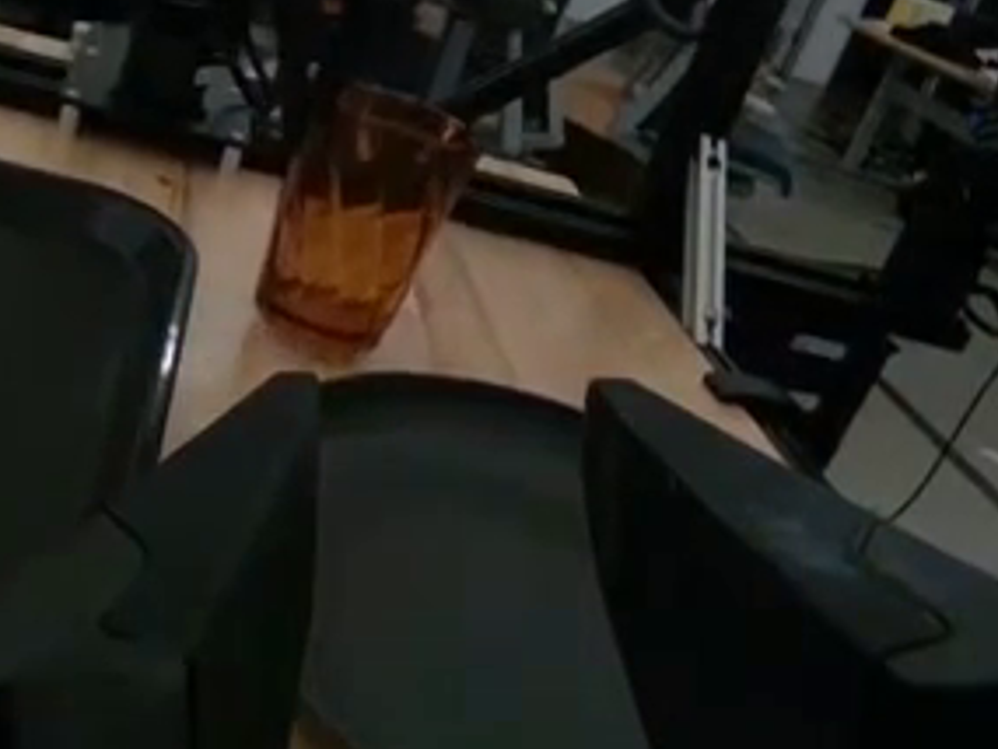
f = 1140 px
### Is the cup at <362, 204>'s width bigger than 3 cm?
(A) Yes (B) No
A

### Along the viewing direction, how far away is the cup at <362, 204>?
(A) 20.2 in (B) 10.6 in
A

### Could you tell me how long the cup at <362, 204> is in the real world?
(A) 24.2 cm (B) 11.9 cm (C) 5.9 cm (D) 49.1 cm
B

